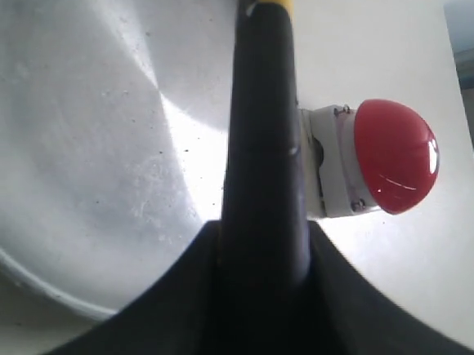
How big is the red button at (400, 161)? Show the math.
Physical size ≈ 8.4 cm
Opposite edges: (380, 100), (415, 204)
Size in pixels = √((415 - 380)² + (204 - 100)²) = 110 px
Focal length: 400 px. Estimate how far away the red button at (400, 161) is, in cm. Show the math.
Depth = focal length · physical size / size in pixels = 400 · 8.4 / 110 = 30.5 cm
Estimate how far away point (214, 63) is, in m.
0.23
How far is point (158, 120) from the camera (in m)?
0.19
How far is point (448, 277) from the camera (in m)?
0.54
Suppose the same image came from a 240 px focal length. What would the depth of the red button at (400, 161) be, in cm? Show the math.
Depth = focal length · physical size / size in pixels = 240 · 8.4 / 110 = 18.3 cm
